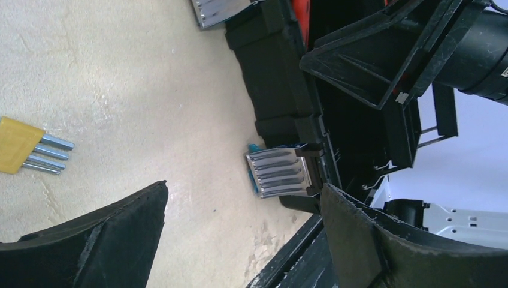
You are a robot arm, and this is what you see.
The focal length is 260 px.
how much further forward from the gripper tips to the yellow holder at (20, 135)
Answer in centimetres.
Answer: 4.0 centimeters
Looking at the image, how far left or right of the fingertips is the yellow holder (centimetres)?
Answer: left by 14.7 centimeters
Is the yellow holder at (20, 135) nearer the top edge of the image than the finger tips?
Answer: yes
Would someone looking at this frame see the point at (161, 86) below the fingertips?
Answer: no
